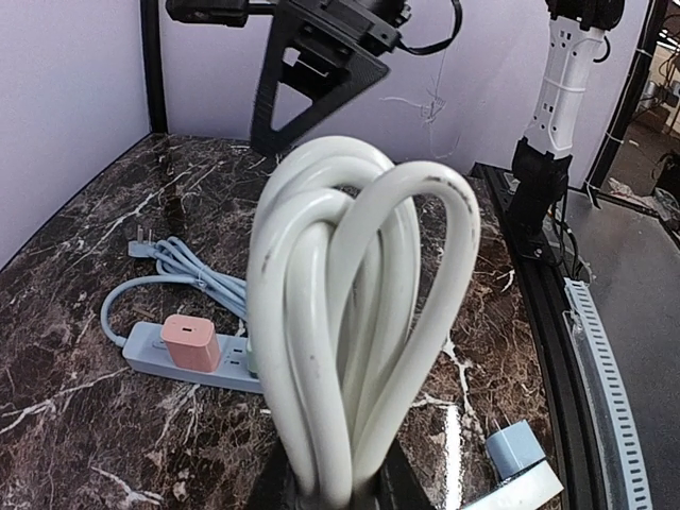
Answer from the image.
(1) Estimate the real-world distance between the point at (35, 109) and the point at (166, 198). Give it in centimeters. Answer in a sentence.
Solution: The actual distance between the point at (35, 109) and the point at (166, 198) is close to 27.1 cm.
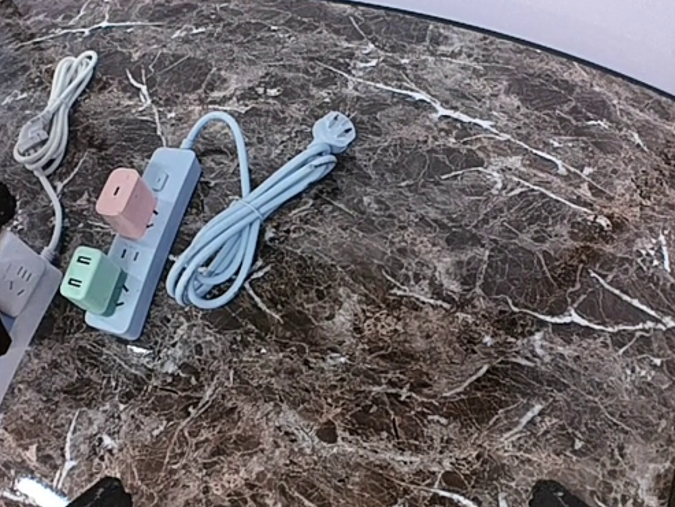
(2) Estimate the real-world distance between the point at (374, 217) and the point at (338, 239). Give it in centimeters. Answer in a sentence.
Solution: The actual distance between the point at (374, 217) and the point at (338, 239) is close to 3.6 cm.
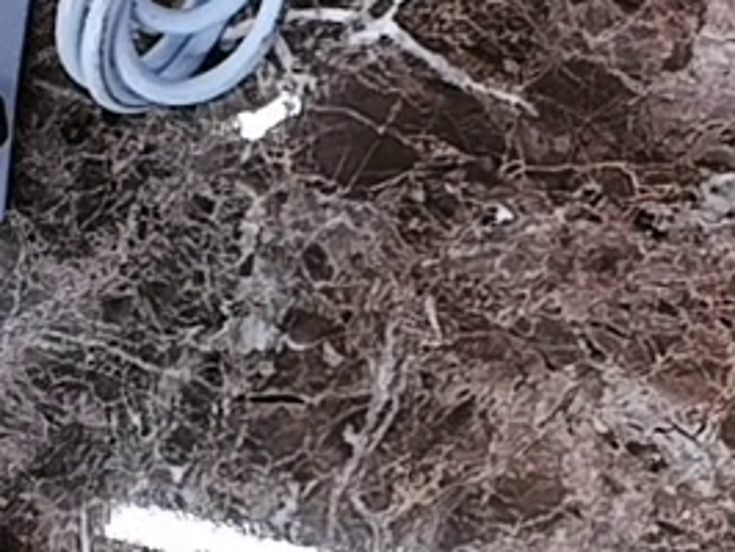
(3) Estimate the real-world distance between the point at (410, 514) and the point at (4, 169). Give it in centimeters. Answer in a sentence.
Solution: The actual distance between the point at (410, 514) and the point at (4, 169) is close to 16.3 cm.
